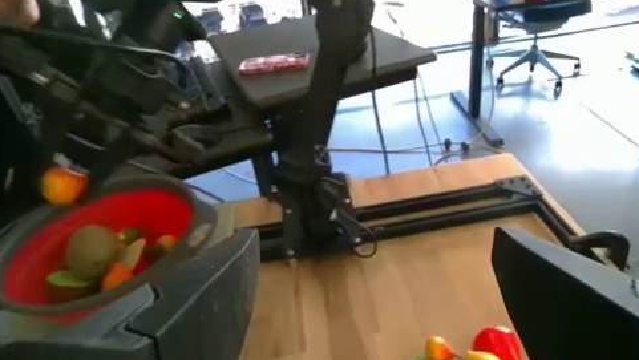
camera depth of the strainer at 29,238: 47.3 cm
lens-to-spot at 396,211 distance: 75.2 cm
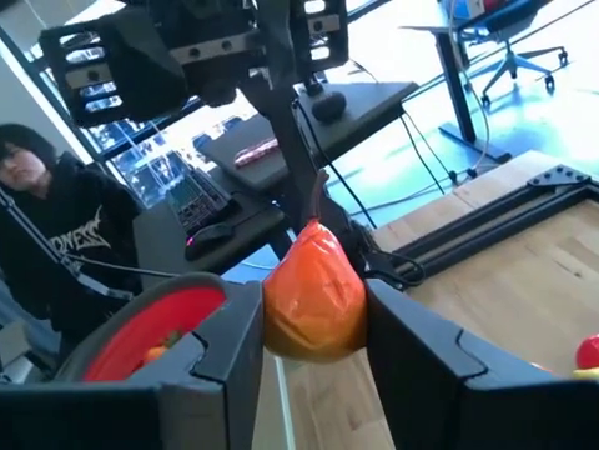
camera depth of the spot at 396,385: 8.2 cm
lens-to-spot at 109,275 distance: 60.0 cm
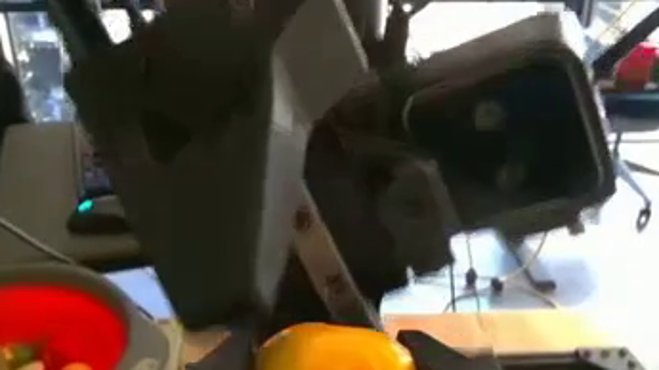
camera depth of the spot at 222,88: 11.8 cm
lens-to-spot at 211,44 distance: 12.4 cm
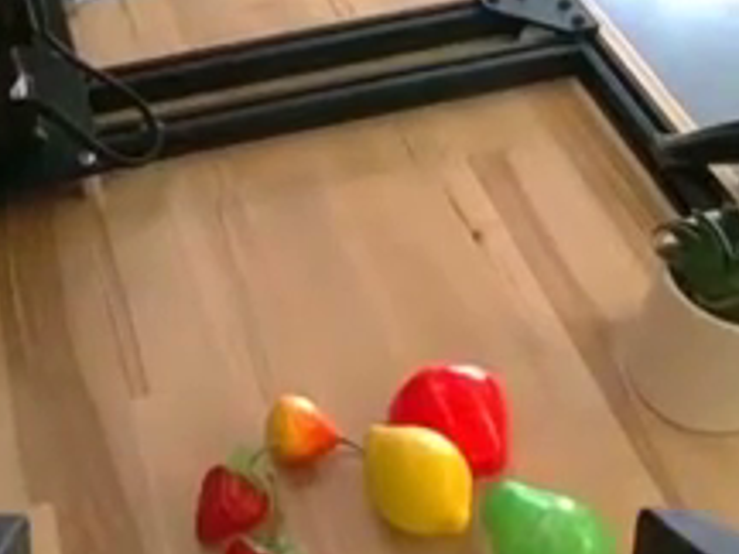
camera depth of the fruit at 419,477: 47.2 cm
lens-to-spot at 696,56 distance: 223.6 cm
